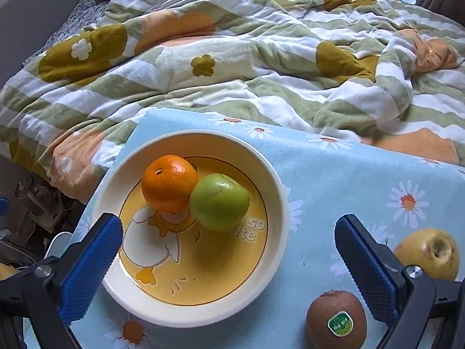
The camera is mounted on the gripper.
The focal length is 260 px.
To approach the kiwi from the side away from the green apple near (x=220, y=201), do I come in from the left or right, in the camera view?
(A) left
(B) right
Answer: B
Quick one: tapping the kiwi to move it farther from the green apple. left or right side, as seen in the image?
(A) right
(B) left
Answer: B
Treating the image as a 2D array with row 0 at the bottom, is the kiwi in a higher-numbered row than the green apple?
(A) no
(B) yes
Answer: A
